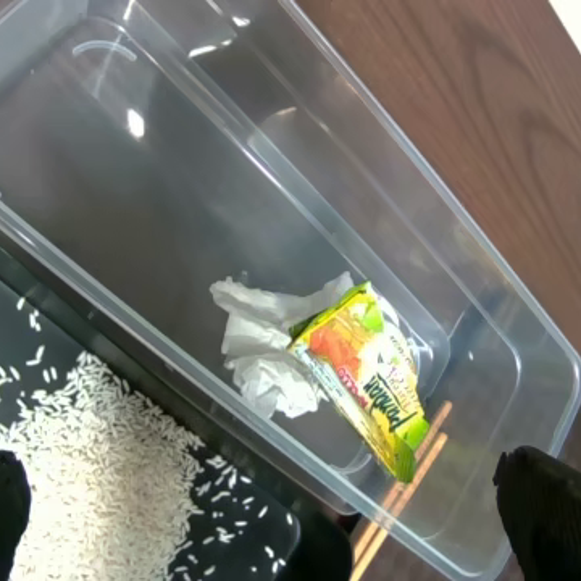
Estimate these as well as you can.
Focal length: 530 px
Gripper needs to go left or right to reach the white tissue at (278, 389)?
right
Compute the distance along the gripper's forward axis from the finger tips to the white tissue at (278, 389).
14.5 cm
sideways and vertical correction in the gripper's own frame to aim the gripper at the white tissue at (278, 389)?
1.0 cm right, then 8.9 cm down
